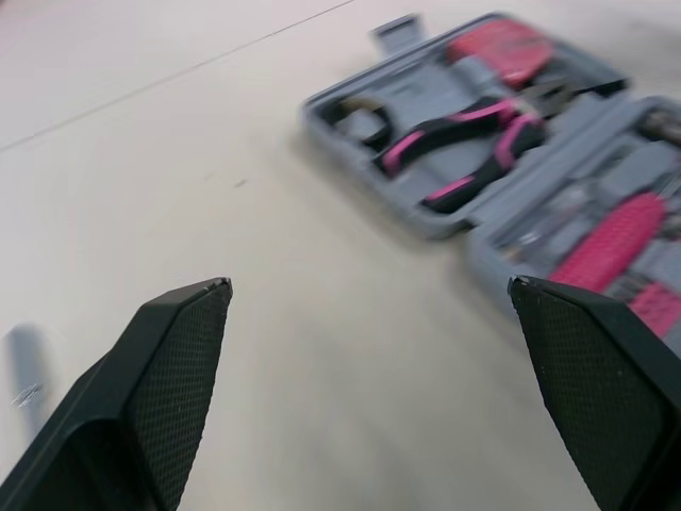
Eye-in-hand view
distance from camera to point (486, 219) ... 0.20 meters
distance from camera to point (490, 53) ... 0.29 meters
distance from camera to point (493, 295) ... 0.19 meters
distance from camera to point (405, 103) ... 0.27 meters
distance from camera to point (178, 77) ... 0.30 meters
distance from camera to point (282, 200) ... 0.23 meters
